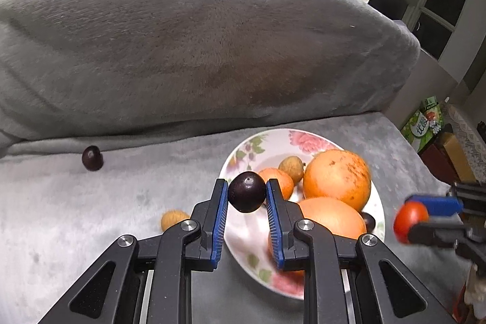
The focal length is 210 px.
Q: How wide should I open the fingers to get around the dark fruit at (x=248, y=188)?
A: approximately 2.4 cm
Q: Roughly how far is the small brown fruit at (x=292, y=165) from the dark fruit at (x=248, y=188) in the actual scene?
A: approximately 9.9 cm
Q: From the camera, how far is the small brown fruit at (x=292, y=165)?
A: approximately 20.5 cm
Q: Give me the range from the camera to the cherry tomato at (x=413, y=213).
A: approximately 10.8 cm
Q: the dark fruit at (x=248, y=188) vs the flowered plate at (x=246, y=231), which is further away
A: the flowered plate
